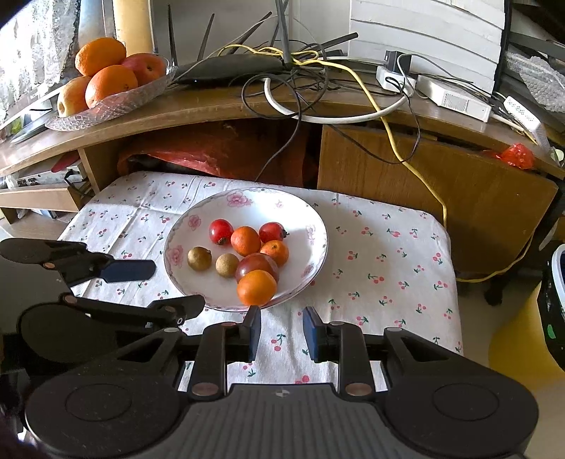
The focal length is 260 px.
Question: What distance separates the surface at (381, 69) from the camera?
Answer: Somewhere near 38.1 centimeters.

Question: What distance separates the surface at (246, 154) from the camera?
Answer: Somewhere near 42.1 centimeters.

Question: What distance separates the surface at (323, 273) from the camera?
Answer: Somewhere near 28.8 centimeters.

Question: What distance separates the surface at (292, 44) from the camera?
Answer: Somewhere near 49.8 centimeters.

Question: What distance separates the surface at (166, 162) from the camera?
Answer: Somewhere near 42.4 centimeters.

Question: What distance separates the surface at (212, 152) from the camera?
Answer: Somewhere near 39.5 centimeters.

